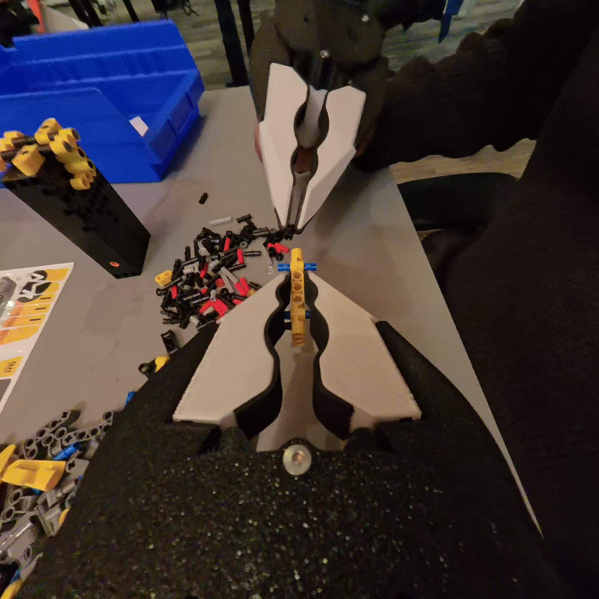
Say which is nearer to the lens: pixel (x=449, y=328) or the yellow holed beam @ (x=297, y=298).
The yellow holed beam @ (x=297, y=298)
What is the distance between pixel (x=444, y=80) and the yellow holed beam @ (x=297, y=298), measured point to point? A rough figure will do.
Approximately 282 mm
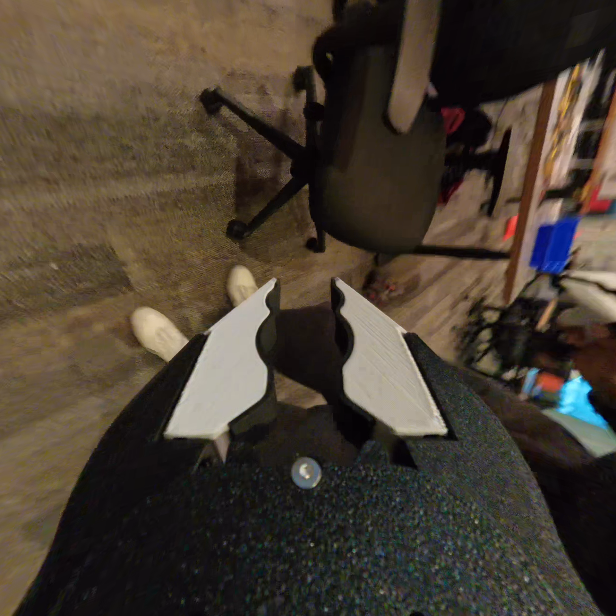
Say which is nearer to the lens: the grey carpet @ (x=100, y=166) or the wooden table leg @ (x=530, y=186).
The grey carpet
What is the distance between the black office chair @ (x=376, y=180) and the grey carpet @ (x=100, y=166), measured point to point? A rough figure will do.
Approximately 697 mm
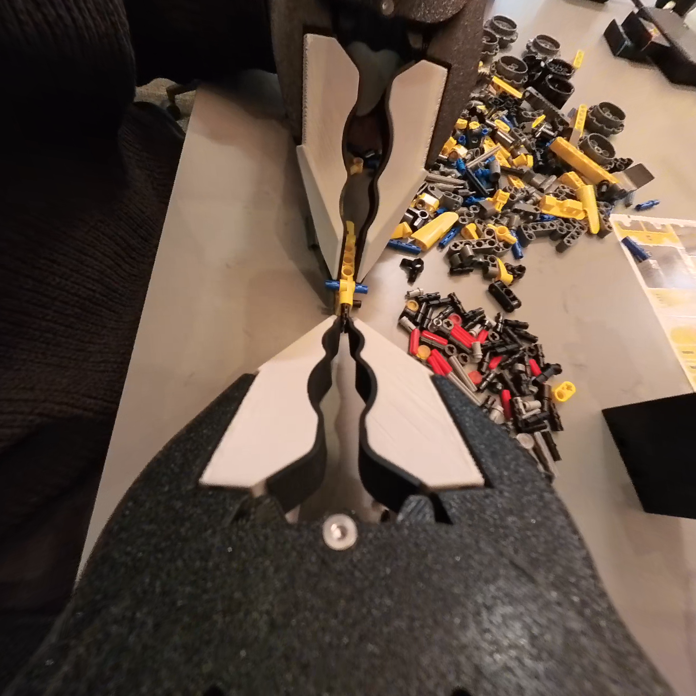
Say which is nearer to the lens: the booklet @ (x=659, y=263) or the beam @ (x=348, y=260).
The beam
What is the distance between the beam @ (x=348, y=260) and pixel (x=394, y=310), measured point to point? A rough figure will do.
Approximately 43 mm
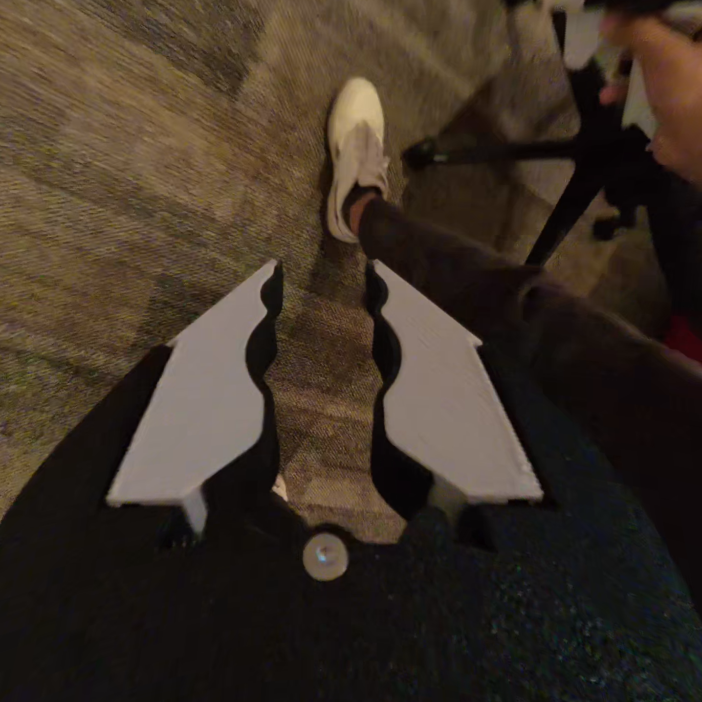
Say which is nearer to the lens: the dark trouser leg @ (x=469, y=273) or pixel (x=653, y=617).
Pixel (x=653, y=617)
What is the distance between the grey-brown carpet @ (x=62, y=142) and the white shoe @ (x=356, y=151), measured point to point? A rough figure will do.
Approximately 463 mm
